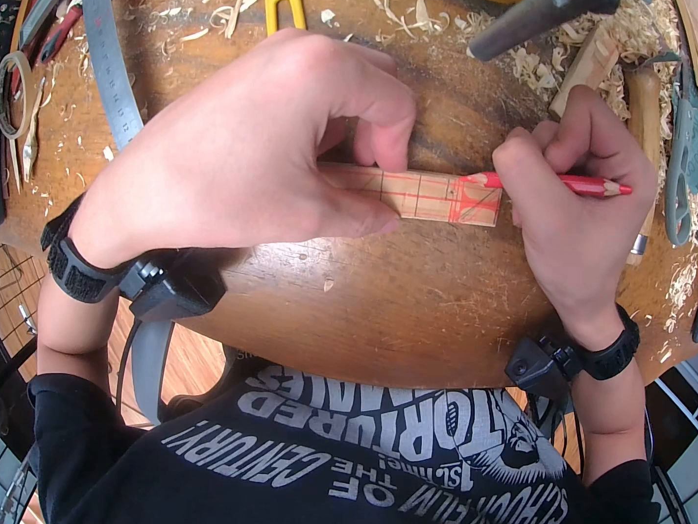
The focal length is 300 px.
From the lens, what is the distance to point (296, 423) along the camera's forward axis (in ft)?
0.630

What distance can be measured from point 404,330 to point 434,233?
0.066 metres

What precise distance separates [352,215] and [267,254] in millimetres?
72

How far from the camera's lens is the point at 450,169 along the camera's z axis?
146 mm

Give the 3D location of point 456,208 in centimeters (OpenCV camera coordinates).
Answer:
(5.4, -2.7, 14.3)

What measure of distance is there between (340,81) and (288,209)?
44 millimetres

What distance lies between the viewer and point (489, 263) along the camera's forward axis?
167 mm

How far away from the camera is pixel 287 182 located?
0.090m

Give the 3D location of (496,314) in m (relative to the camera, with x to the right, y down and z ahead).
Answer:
(0.098, 0.035, 0.182)

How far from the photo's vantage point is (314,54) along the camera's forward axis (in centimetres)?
6.7

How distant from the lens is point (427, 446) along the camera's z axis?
0.638 ft

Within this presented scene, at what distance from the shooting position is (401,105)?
95 mm

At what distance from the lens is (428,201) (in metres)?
0.142

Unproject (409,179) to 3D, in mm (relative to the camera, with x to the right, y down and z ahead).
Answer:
(29, -39, 138)

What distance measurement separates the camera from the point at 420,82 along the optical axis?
5.07 inches
